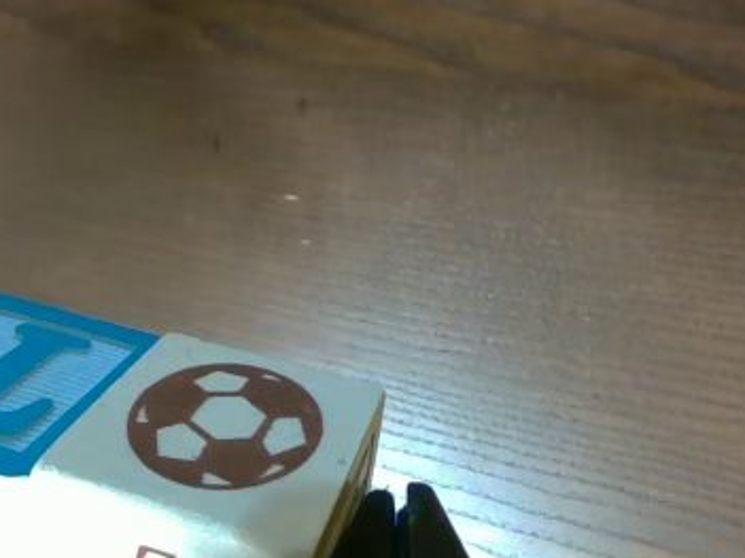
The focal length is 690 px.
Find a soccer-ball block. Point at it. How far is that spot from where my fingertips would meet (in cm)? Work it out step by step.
Where the fingertips would meet: at (378, 547), depth ≈ 9.5 cm
Soccer-ball block: at (223, 423), depth ≈ 8.7 cm
Forward = object depth − fingertip depth = 8.7 − 9.5 = -0.8 cm
Right of the fingertips ≈ -1.9 cm
Down from the fingertips ≈ -1.9 cm
Distance = √(forward² + right² + down²) = √((-0.8)² + (-1.9)² + (-1.9)²) = 2.8 cm
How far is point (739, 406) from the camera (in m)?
0.23
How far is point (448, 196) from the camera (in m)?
0.25
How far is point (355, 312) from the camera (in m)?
0.26
